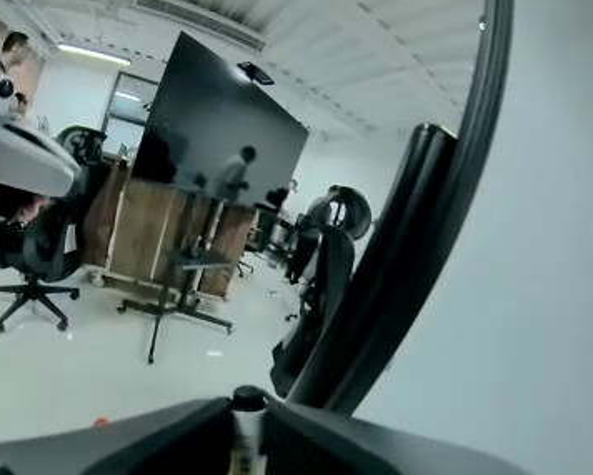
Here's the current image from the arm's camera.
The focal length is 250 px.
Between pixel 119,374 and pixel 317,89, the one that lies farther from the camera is pixel 317,89.
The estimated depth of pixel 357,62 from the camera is 2.74 m.
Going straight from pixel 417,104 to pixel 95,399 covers 4.28 m.
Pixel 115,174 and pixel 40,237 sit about 0.82 m from each other.
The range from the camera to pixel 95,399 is 0.83 m.
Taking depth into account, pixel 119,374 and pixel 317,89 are 4.29 m apart.
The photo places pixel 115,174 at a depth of 1.55 m.
